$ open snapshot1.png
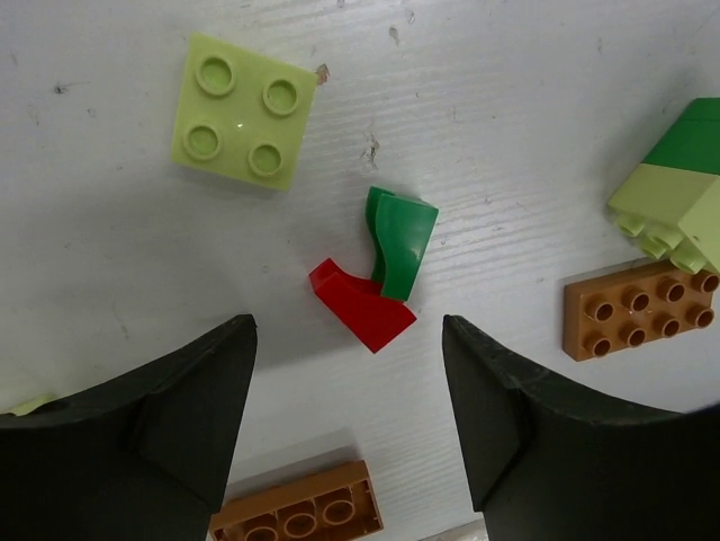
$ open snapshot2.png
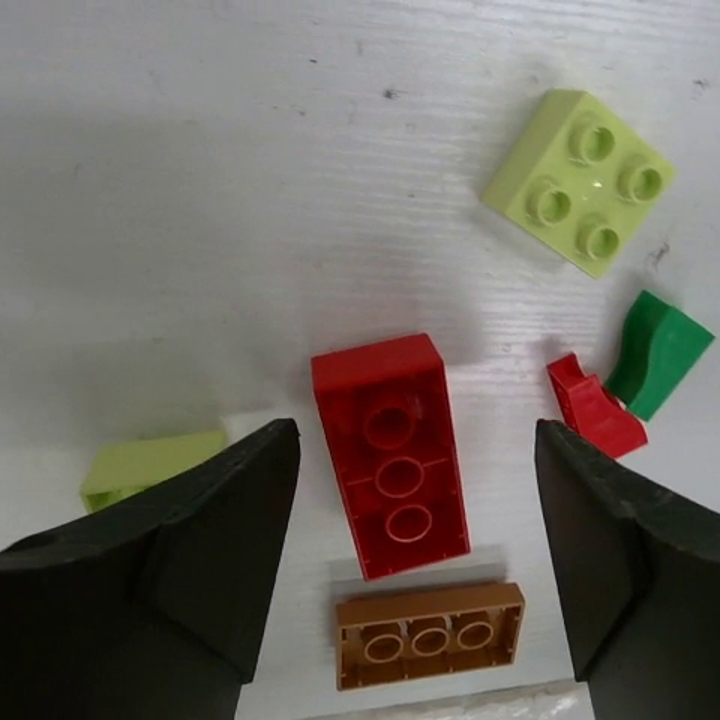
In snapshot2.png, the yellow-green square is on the right.
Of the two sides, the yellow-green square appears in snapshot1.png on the left.
